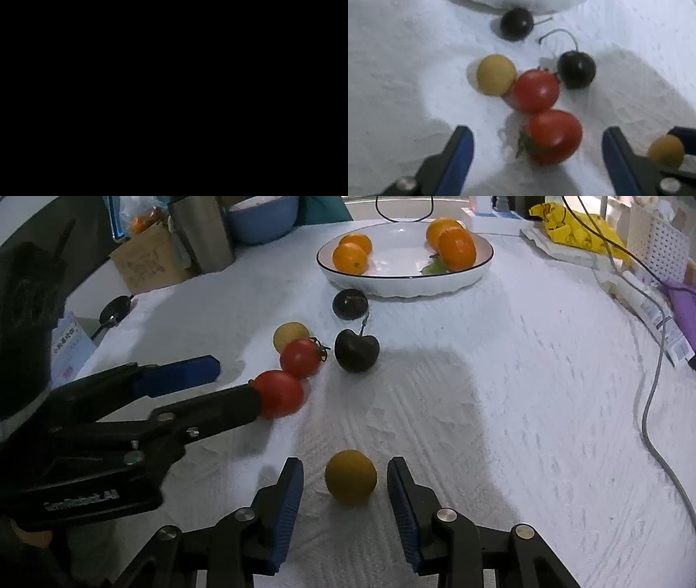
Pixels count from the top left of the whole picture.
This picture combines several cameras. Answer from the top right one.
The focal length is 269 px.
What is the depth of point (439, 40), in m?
0.20
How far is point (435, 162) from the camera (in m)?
0.09
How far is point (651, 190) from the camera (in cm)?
7.4
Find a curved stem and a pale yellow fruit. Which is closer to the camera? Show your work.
Curved stem: pixel (565, 31), depth ≈ 23.1 cm
Pale yellow fruit: pixel (495, 74), depth ≈ 16.1 cm
Compare the depths: 16.1 < 23.1
Closer: pale yellow fruit
